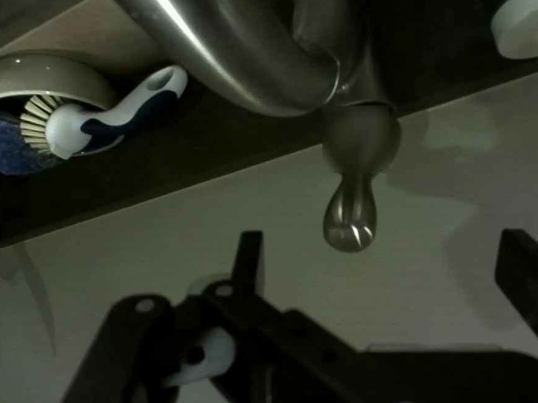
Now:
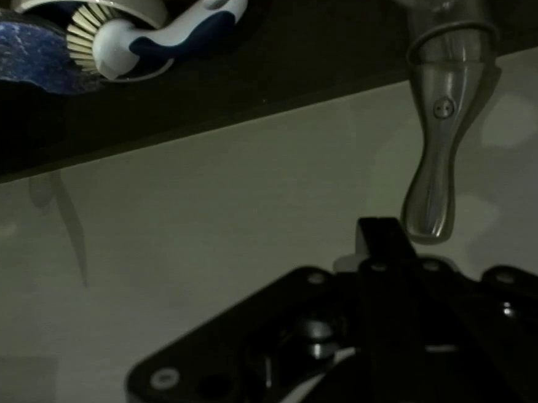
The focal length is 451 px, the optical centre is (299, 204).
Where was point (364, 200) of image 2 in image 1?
[310, 249]
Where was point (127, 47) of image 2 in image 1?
[78, 129]
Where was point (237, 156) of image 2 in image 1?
[191, 217]
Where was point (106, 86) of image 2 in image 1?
[63, 162]
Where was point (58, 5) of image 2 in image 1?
[10, 98]
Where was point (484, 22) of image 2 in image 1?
[379, 99]
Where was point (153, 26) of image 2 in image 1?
[101, 108]
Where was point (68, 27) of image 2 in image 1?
[21, 116]
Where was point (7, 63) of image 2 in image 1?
out of view
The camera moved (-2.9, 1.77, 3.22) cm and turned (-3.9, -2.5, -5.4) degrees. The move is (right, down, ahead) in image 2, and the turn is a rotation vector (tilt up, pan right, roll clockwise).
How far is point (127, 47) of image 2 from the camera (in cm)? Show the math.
In image 1: (78, 129)
Lens distortion: small
Corrected for the turn = (78, 129) rotated by (3.9, 2.5, 5.4) degrees = (108, 79)
Parallax in y = 79 − 47 = 32 px
Pixels from centre = 79 − 204 = -125 px
Depth = (focal length × move down − pixels from centre × move ahead) ÷ parallax = (451 × 1.77 − (-125) × 3.22) ÷ 32 = (798.27 − (-402.5)) ÷ 32 = 1200.77 ÷ 32 = 37.5 cm
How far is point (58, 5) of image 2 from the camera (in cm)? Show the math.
In image 1: (10, 98)
Lens distortion: small
Corrected for the turn = (10, 98) rotated by (3.9, 2.5, 5.4) degrees = (44, 42)
Parallax in y = 42 − 5 = 37 px
Pixels from centre = 42 − 204 = -162 px
Depth = (focal length × move down − pixels from centre × move ahead) ÷ parallax = (451 × 1.77 − (-162) × 3.22) ÷ 37 = (798.27 − (-521.64)) ÷ 37 = 1319.91 ÷ 37 = 35.7 cm
